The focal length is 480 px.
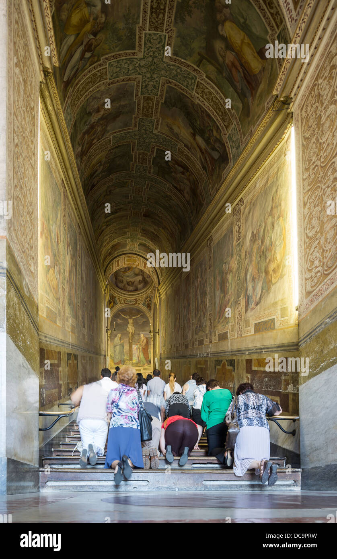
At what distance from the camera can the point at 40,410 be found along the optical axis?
25.4ft

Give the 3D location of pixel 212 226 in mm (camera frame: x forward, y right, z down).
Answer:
(16156, 1481, -1792)

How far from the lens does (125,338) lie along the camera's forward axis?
141 feet

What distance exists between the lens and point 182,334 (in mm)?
22594

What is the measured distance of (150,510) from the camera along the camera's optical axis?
3.97 meters

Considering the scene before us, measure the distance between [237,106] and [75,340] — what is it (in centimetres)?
806

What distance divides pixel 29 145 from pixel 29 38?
157 centimetres

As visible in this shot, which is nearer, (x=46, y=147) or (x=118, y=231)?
(x=46, y=147)

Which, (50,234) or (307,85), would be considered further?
(50,234)

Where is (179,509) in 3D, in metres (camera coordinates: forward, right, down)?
(4.07, 0.09, 1.95)

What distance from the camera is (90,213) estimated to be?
2064 cm

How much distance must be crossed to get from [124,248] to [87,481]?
2707 centimetres

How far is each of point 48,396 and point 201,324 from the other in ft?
33.1

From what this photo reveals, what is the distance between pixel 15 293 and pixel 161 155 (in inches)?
541

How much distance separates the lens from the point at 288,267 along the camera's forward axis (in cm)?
899

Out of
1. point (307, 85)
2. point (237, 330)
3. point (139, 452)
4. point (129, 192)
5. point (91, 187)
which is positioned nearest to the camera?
point (139, 452)

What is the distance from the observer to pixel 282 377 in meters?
8.77

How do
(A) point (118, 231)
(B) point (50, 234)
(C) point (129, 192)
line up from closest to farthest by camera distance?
(B) point (50, 234) → (C) point (129, 192) → (A) point (118, 231)

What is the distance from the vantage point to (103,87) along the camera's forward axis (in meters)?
13.4

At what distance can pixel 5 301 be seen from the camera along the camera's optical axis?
5086mm

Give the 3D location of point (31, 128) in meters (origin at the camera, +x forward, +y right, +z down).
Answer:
(7.12, -2.04, -2.25)

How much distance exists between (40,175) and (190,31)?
587 centimetres
